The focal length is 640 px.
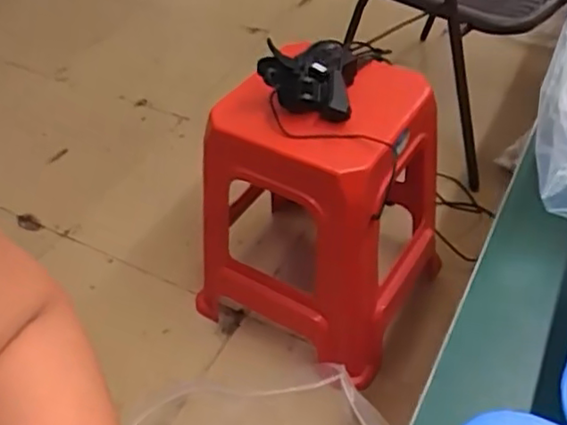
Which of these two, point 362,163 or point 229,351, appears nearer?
point 362,163

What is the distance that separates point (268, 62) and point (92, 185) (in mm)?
1107

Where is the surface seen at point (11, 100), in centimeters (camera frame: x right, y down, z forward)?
(-84.9, -35.0, 196.9)

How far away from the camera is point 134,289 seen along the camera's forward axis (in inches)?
54.33

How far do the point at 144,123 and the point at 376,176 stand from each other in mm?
1069

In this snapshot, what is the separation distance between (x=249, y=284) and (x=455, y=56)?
797mm

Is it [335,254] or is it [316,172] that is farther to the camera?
[335,254]

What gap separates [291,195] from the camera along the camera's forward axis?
1003 mm

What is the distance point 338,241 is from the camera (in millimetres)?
1027

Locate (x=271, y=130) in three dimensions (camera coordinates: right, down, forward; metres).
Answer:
(-0.018, -0.127, 1.000)

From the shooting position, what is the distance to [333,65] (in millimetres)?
1027

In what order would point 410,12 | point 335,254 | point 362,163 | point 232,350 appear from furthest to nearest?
1. point 410,12
2. point 232,350
3. point 335,254
4. point 362,163

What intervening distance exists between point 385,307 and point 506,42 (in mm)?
1422

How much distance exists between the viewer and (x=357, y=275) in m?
1.070

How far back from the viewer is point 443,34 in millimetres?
2205

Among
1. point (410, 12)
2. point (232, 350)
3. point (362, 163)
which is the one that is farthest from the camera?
point (410, 12)

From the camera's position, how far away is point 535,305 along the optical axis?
459 millimetres

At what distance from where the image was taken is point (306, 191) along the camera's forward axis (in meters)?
0.974

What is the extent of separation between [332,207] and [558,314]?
549 mm

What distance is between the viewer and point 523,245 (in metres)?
0.472

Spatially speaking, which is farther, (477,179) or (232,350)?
(477,179)

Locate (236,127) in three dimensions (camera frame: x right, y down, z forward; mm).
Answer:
(-74, -133, 1003)

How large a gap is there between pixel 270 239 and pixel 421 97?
0.609 metres
